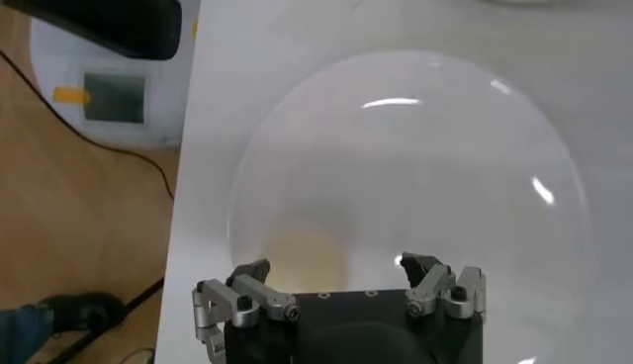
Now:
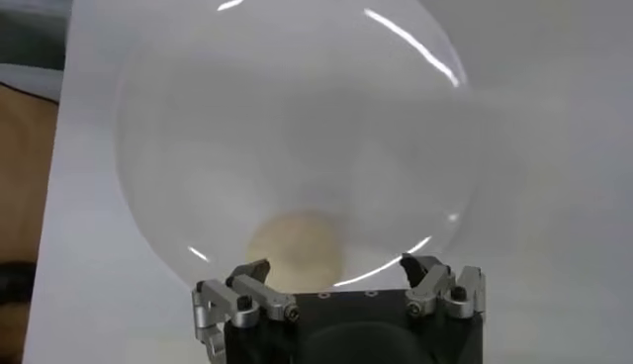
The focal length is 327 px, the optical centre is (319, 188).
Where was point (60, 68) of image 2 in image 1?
[139, 123]
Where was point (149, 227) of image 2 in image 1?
hidden
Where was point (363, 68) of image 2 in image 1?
[457, 158]
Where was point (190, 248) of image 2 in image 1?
hidden
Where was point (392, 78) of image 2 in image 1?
[487, 166]
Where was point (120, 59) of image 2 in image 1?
[226, 158]
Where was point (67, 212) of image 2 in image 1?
[181, 301]
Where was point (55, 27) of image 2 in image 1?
[137, 87]
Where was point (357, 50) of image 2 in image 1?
[451, 141]
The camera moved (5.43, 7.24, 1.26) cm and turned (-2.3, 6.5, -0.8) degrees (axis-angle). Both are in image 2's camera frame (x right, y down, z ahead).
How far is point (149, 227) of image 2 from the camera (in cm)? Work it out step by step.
In image 1: hidden, so can't triangulate
Depth: about 28.4 cm
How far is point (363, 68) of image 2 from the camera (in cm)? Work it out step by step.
In image 1: (457, 158)
Lens distortion: small
With the camera's turn undone = (457, 158) rotated by (2.3, -6.5, 0.8) degrees = (416, 148)
Shift in y = 148 - 68 = 80 px
Pixels from centre = 148 - 188 = -40 px
Depth = (focal length * move down - pixels from centre * move ahead) / shift = (327 * 7.24 - (-40) * 1.26) / 80 = (2367.48 - (-50.4)) / 80 = 2417.88 / 80 = 30.2 cm
